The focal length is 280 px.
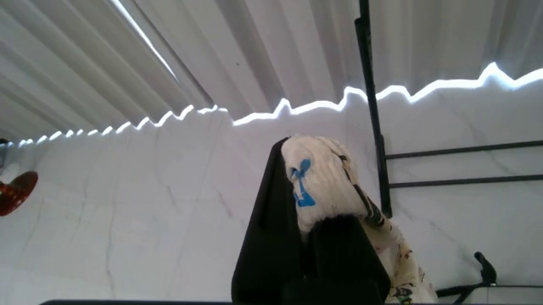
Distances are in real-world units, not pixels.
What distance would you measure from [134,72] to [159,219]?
873 mm

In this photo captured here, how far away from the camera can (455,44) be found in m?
1.147

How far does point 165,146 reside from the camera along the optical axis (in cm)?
175.2

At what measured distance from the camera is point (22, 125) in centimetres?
209.3

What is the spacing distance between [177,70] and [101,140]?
0.882 meters

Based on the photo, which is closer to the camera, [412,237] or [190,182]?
[412,237]

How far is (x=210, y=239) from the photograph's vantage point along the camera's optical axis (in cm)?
130.5

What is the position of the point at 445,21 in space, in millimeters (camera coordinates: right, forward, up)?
(699, 1090, 527)

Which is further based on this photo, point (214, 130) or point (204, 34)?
point (214, 130)

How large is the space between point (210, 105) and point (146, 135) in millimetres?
494

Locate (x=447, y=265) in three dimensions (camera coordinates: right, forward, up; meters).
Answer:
(0.609, 0.937, -0.384)

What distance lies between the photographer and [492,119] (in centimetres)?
114.4

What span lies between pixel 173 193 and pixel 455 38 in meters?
1.530

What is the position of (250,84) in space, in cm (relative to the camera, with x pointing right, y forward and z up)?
(-9.8, 145.6, 36.6)

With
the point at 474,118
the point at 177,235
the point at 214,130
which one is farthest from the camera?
the point at 214,130

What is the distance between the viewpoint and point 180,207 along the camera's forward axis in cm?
146.7

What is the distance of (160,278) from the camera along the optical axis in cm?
125.4

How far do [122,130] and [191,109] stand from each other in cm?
55.4

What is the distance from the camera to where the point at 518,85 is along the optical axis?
117.4cm

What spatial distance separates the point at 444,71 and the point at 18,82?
2.408 metres

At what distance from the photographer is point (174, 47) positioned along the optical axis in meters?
1.393

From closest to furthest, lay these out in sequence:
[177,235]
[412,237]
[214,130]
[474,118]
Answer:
1. [412,237]
2. [474,118]
3. [177,235]
4. [214,130]

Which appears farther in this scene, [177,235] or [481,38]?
[177,235]
